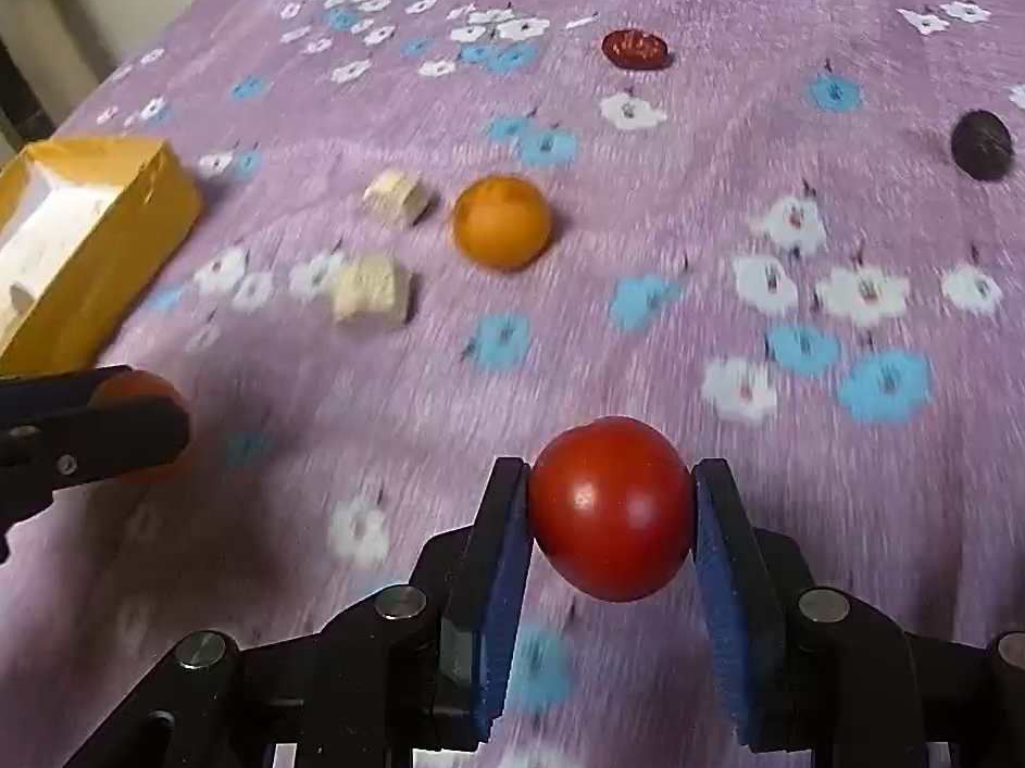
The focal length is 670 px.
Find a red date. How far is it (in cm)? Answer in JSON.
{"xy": [637, 50], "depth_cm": 27.0}
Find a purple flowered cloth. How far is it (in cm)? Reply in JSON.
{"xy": [827, 189], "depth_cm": 21.2}
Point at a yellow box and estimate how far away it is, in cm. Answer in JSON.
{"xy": [108, 227], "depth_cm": 22.6}
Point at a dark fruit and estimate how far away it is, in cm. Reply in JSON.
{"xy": [982, 142], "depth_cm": 19.6}
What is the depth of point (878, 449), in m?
0.153
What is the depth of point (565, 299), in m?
0.201
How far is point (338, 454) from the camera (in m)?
0.179
